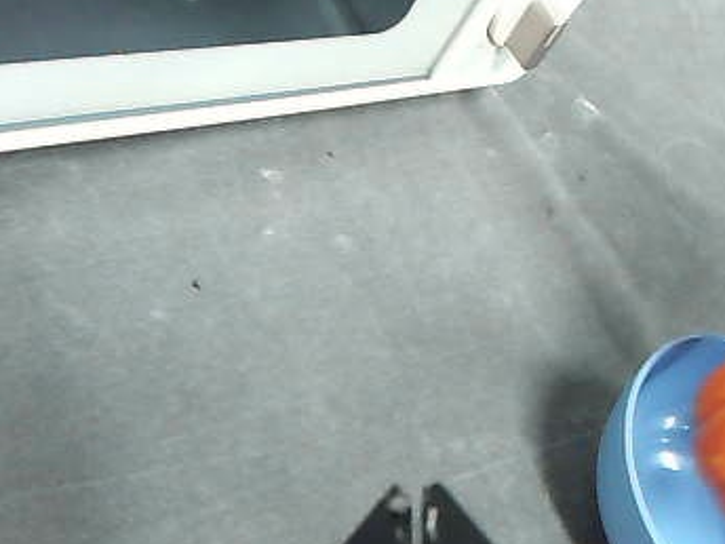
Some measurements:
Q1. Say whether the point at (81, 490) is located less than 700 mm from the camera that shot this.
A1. Yes.

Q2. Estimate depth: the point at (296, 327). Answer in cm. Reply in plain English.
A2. The distance from the camera to the point at (296, 327) is 38.7 cm.

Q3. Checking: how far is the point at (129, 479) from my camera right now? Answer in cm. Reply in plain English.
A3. Along the camera's viewing axis, the point at (129, 479) is 33.1 cm out.

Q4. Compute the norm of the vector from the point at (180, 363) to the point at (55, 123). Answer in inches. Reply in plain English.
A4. The distance from the point at (180, 363) to the point at (55, 123) is 3.9 in.

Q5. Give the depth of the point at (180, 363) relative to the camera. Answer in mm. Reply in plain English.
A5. The point at (180, 363) is at a depth of 360 mm.

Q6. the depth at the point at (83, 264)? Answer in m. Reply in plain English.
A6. The point at (83, 264) lies at roughly 0.365 m from the camera.

